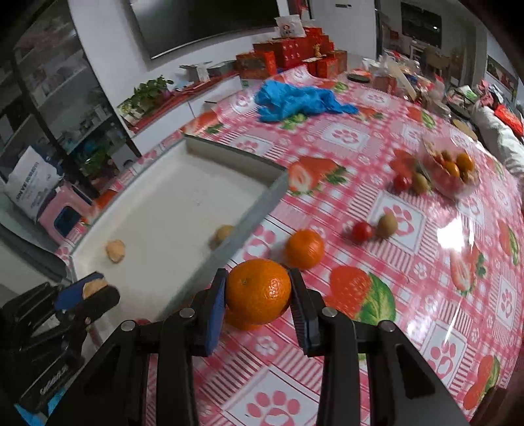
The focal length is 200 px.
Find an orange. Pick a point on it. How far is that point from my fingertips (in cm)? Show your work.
Where the fingertips would meet: pixel (258, 279), depth: about 12.9 cm
Orange: pixel (259, 284), depth: about 9.4 cm
Ahead = object depth - fingertip depth = 9.4 - 12.9 = -3.5 cm
Right of the fingertips: about 0.0 cm
Down from the fingertips: about -0.7 cm
Straight-line distance = sqrt(ahead^2 + right^2 + down^2) = sqrt((-3.5)^2 + 0.0^2 + (-0.7)^2) = 3.6 cm
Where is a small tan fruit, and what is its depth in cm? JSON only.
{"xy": [388, 225], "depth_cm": 17.6}
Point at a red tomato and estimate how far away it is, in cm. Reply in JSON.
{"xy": [363, 231], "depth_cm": 18.2}
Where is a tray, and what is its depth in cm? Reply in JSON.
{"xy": [202, 185], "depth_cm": 27.5}
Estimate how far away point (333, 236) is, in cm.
20.4
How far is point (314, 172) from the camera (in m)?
0.259
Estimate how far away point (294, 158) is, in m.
0.281
